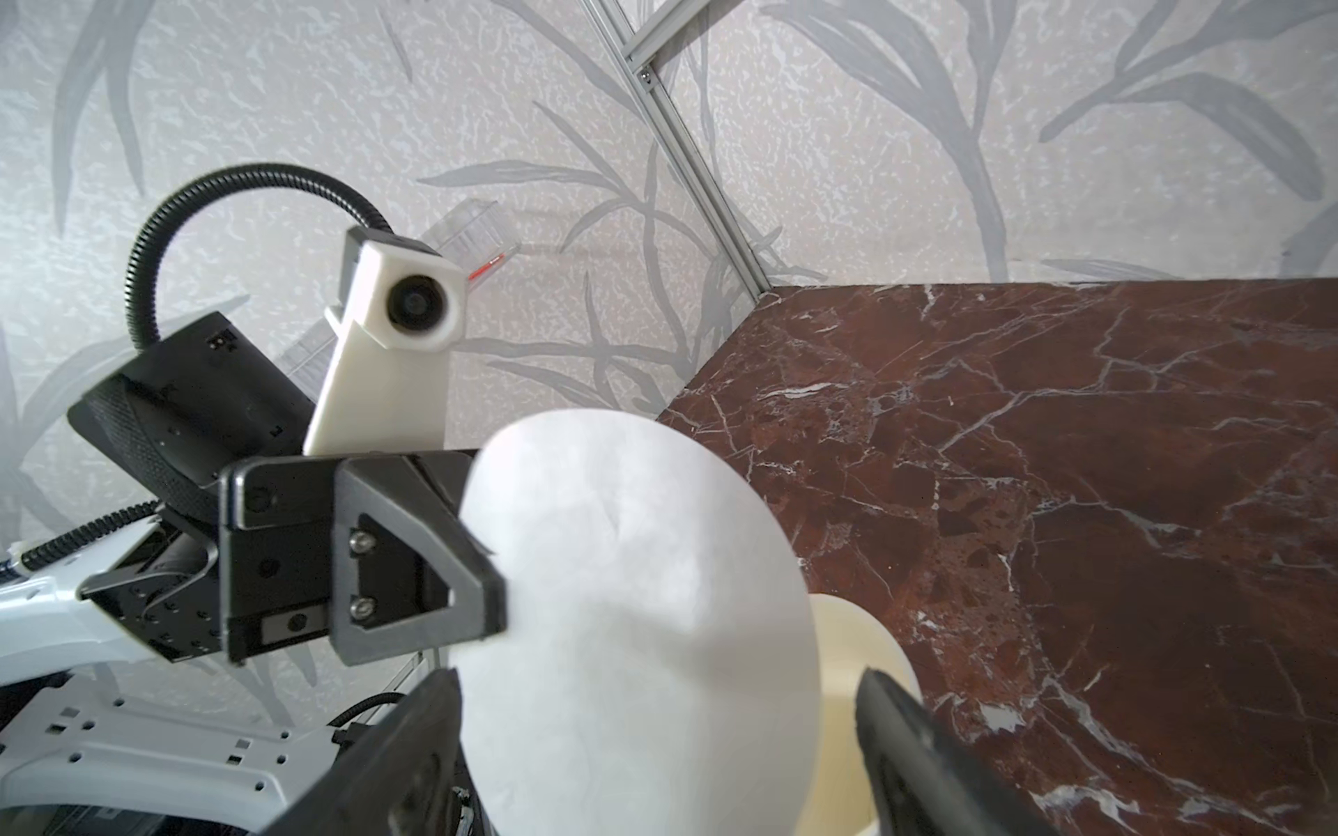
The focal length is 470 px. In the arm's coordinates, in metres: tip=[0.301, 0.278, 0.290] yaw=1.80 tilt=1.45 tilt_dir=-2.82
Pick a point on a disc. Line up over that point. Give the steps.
Disc: pixel (635, 614)
Spot straight below the gripper: below the picture
Offset right in the picture ≈ -0.010 m
Offset up in the picture ≈ 0.021 m
Picture right, in the arm's axes = (cos(yaw), sin(yaw)) = (cos(1.80), sin(1.80)) = (-0.227, 0.974)
Picture up, in the arm's axes = (-sin(yaw), cos(yaw)) = (-0.974, -0.227)
Move = offset right × picture right + offset up × picture up = -0.010 × (-0.227, 0.974) + 0.021 × (-0.974, -0.227) = (-0.018, -0.015) m
Target = tip + move = (0.301, 0.278) + (-0.018, -0.015) = (0.283, 0.263) m
Length of the move = √((-0.018)² + (-0.015)²) = 0.023 m
Lined up to begin with (within 0.02 m)? 0.023 ≥ 0.02, so no
